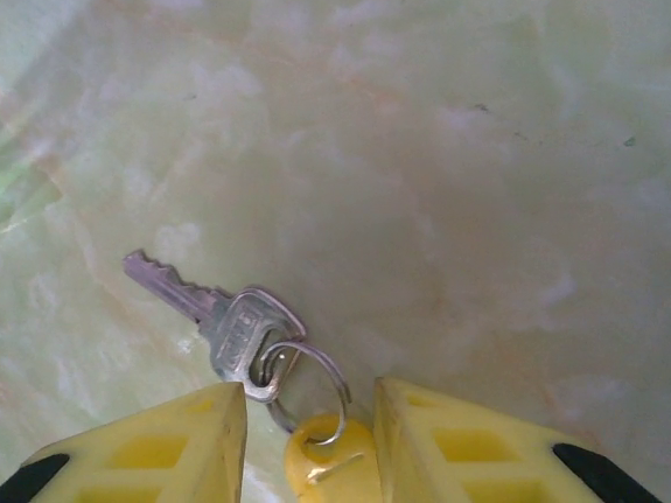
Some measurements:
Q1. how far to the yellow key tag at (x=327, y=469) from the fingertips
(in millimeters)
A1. 18

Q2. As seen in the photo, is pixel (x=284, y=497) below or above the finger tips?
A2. below

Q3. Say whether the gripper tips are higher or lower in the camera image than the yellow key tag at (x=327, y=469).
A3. higher

